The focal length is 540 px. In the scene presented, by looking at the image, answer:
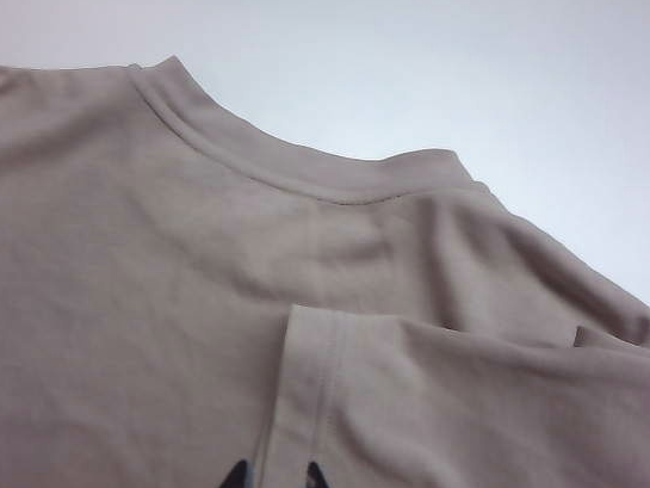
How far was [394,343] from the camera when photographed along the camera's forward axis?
246mm

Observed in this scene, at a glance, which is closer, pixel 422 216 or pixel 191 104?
pixel 422 216

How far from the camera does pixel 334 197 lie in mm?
276

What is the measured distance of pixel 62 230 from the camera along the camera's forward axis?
0.946 feet

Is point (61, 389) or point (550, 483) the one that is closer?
point (550, 483)

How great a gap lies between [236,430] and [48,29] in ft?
0.895

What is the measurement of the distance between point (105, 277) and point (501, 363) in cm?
19.5

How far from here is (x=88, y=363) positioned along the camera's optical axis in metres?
0.263

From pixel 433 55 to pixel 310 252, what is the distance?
13.2 centimetres

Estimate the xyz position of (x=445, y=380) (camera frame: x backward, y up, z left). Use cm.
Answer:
(-23.8, -6.0, -5.3)

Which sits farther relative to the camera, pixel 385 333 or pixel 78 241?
pixel 78 241

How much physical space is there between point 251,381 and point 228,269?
56 mm

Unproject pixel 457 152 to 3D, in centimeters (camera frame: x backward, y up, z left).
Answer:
(-28.0, 4.7, -6.8)

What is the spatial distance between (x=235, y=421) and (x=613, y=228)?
0.198 m

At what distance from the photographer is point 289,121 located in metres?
0.298

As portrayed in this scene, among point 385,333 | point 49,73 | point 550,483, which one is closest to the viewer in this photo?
point 550,483

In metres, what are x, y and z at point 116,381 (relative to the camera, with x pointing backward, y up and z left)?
(-0.258, -0.065, 0.099)

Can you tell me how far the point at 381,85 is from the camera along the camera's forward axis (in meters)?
0.299

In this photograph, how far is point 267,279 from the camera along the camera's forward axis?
266mm

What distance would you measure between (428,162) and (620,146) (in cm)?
9.7

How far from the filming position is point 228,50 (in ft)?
1.049

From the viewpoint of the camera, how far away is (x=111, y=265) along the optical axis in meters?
0.279

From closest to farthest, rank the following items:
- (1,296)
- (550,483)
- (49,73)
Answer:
(550,483) → (1,296) → (49,73)
